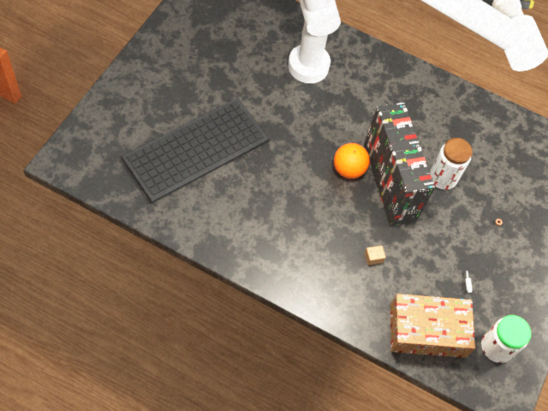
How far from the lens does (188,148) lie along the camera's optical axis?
1.735 meters

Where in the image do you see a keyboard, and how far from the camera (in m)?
(194,150), 1.736 m

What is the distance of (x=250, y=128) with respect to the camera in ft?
5.815

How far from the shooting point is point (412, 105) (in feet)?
6.108

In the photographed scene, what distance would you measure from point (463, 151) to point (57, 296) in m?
1.200

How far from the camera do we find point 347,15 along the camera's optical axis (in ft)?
9.141

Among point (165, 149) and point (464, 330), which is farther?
point (165, 149)

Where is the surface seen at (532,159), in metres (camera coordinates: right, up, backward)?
(0.590, 0.105, -1.821)

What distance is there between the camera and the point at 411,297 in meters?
1.570

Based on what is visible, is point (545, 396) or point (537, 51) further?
point (545, 396)

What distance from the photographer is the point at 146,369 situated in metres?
2.147

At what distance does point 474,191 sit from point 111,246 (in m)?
1.072

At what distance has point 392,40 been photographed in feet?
9.029

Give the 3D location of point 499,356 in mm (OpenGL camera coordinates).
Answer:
(440, -295, -1552)

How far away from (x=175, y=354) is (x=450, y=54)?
1402 mm

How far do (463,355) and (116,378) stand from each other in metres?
0.983

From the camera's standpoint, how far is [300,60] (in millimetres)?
1842

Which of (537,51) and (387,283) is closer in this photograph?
(537,51)
